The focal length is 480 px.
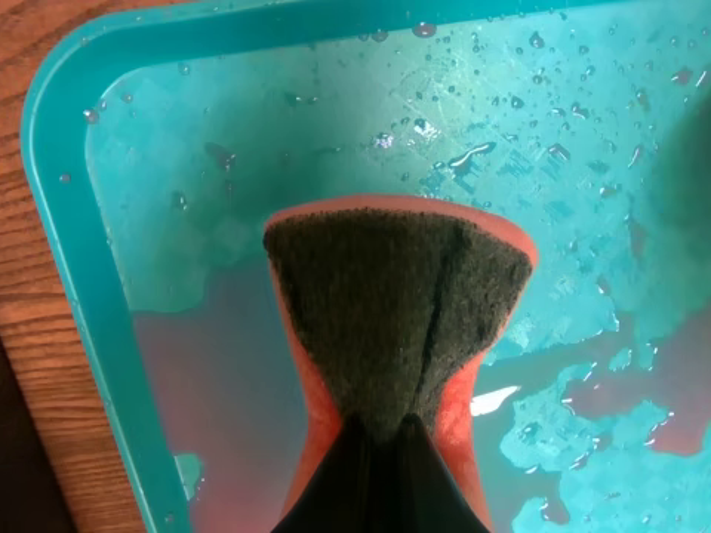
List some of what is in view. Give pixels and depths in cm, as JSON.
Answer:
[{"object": "sponge", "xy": [394, 296], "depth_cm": 9.0}]

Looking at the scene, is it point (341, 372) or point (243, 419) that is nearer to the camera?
point (341, 372)

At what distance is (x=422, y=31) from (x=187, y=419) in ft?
0.623

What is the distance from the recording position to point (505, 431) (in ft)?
0.733

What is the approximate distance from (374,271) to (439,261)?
1.2cm

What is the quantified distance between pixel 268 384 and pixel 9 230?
121 millimetres

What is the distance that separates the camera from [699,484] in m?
0.233

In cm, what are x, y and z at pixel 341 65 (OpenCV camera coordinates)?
(-0.5, -7.5, 18.0)

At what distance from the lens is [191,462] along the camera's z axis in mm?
225

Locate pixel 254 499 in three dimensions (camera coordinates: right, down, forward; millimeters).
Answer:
(-48, 111, 231)

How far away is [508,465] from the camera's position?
0.229 metres

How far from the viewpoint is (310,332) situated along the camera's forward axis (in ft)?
0.309

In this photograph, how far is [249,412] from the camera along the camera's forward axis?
0.219 meters

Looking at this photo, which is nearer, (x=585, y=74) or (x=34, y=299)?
(x=585, y=74)

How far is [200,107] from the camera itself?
183 millimetres

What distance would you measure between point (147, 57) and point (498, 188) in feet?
0.461

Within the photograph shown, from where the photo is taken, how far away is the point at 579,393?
0.218m

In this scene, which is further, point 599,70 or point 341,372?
point 599,70
